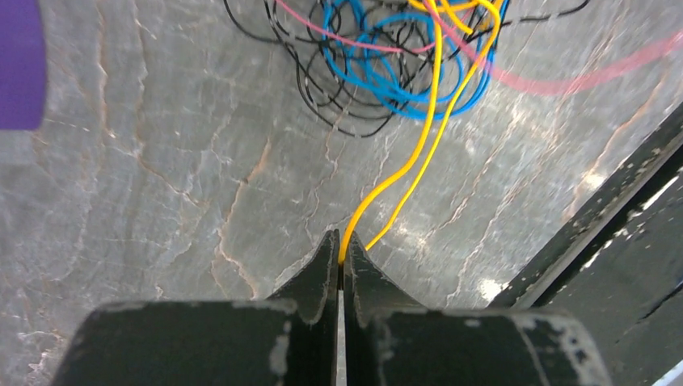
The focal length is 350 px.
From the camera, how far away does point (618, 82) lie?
199mm

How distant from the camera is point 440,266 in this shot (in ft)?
0.752

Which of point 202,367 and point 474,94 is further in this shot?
point 474,94

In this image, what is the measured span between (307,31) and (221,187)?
0.103 m

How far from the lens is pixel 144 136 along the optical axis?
0.658 feet

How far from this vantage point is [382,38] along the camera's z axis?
18.9 cm

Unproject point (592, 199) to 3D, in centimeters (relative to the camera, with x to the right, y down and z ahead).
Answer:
(16.1, 0.4, 21.9)

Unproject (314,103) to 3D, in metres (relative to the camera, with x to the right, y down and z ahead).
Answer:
(-0.016, -0.051, 0.198)

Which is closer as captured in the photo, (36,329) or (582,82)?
(582,82)

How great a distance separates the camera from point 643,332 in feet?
0.794

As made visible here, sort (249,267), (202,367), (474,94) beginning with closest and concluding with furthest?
(202,367) < (474,94) < (249,267)

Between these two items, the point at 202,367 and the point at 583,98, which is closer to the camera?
the point at 202,367

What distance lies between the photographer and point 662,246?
22.7 centimetres

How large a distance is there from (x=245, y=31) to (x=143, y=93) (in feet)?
0.220

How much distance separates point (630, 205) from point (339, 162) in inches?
7.56

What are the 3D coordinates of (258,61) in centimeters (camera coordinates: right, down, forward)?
(-4.6, -7.2, 19.1)

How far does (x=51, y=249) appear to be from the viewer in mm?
219

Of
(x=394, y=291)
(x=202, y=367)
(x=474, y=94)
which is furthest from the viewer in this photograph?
(x=474, y=94)

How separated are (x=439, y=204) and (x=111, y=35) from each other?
8.16 inches

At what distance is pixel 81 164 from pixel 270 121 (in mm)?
114

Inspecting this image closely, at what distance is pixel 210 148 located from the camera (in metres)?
0.203

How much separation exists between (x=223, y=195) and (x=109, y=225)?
7.4 centimetres

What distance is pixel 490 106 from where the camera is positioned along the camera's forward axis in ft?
0.658
